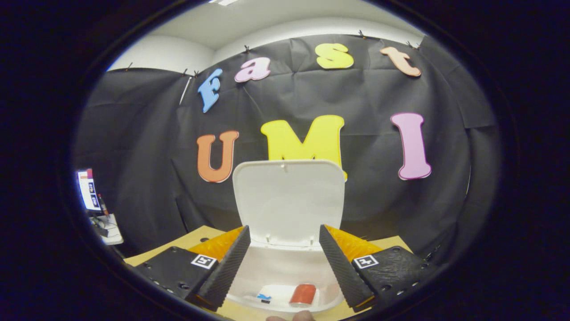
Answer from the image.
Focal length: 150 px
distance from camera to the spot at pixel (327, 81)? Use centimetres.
It's about 52.4 cm away.
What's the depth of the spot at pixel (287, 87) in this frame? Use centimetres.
Close to 58.6 cm.
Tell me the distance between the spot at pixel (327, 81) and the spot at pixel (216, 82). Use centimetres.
It comes to 73.7 cm.
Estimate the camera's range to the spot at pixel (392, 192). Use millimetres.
Roughly 446 mm from the viewpoint.
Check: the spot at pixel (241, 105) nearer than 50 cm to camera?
no
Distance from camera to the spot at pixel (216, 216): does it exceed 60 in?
no
